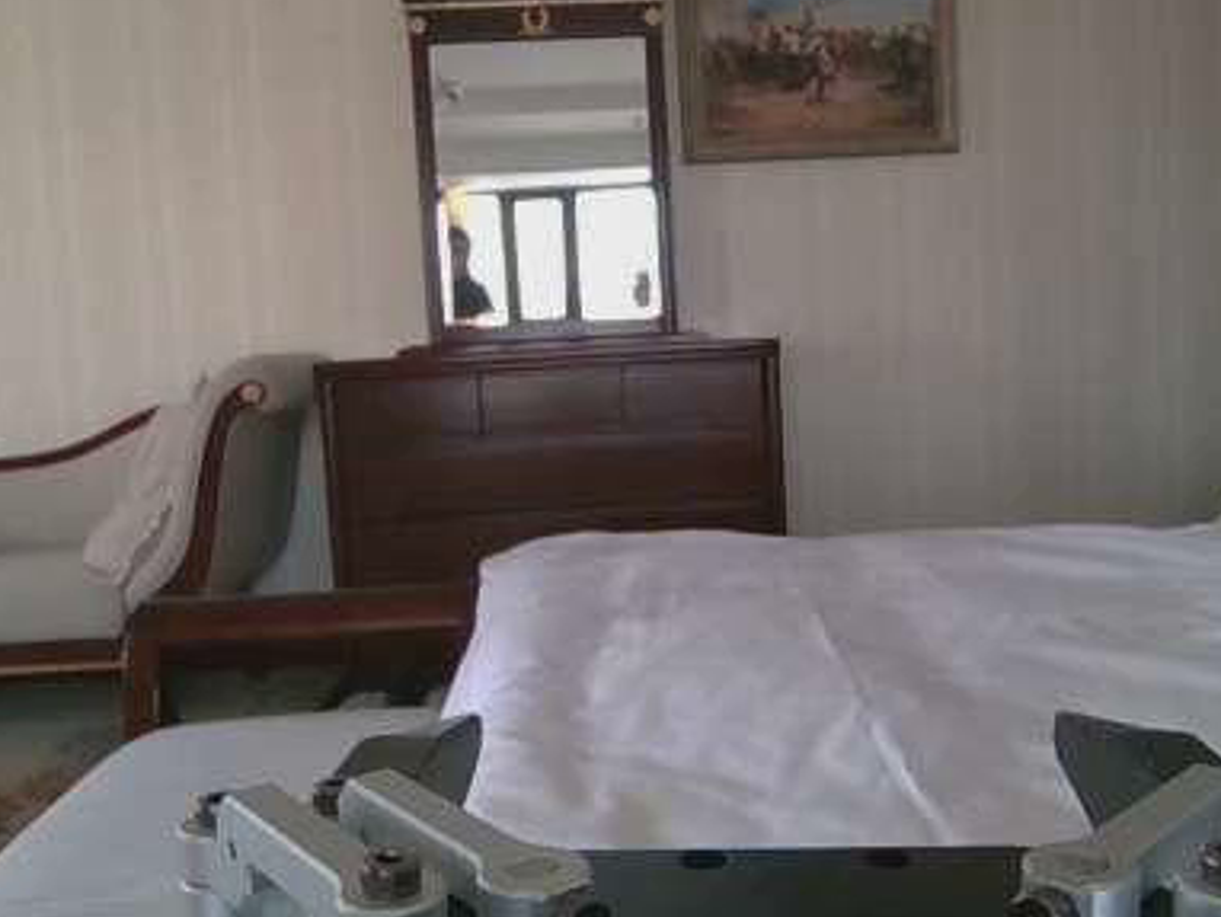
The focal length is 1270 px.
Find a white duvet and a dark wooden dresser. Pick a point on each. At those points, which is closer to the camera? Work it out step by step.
White duvet: at (672, 688), depth ~ 105.1 cm
Dark wooden dresser: at (465, 452), depth ~ 317.3 cm
Comparison: 105.1 < 317.3
Closer to the camera: white duvet
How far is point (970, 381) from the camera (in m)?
3.748
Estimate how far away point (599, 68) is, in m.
3.521
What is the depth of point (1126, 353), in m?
3.775
